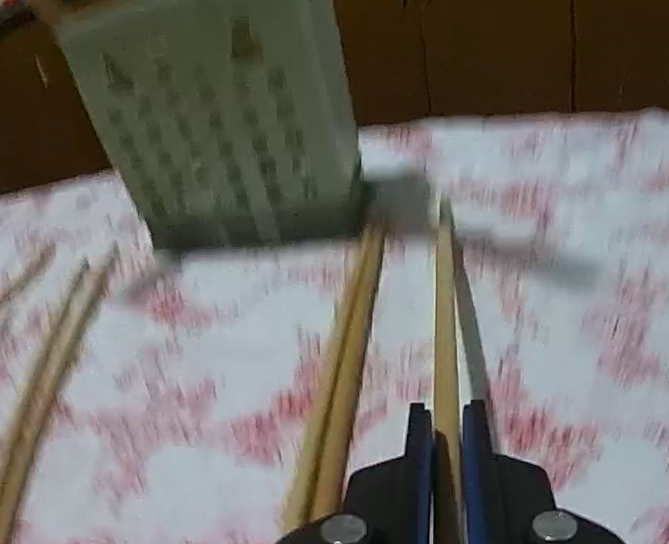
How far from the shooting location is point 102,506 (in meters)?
0.199

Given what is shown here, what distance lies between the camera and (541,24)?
1.211 m

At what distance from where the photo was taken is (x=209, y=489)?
195mm

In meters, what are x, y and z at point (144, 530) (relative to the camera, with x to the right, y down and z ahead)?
(-0.076, 0.095, 0.187)

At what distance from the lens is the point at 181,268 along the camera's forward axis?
0.310m

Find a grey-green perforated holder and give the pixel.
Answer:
(212, 111)

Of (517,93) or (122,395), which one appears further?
(517,93)

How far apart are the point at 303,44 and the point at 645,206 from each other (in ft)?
0.621

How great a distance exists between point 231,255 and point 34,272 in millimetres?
165

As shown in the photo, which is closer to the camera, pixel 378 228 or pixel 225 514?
pixel 225 514

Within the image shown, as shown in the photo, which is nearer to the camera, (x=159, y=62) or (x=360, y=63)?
(x=159, y=62)

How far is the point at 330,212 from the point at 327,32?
9.1 cm

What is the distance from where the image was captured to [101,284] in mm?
317

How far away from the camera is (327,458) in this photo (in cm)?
19.2

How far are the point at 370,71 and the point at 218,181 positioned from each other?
121.3 cm

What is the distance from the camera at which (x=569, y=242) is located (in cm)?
24.9

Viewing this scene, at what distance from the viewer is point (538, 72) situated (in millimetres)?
1295

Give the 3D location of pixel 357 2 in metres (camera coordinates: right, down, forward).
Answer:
(0.033, -0.664, 1.270)
